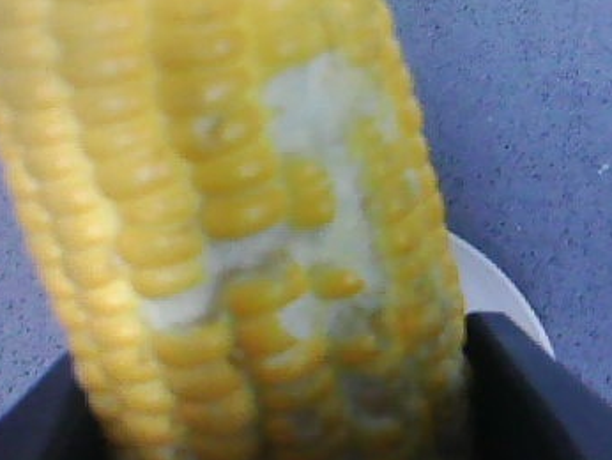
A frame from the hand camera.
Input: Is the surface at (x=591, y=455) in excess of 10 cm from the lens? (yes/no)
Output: no
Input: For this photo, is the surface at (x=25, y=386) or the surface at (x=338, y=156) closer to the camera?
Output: surface at (x=338, y=156)
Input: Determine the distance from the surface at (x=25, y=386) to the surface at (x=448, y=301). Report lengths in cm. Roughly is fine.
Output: 39
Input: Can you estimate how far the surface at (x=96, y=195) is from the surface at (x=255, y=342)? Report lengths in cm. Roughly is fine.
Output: 2
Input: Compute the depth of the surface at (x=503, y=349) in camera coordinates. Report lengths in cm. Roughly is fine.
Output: 10
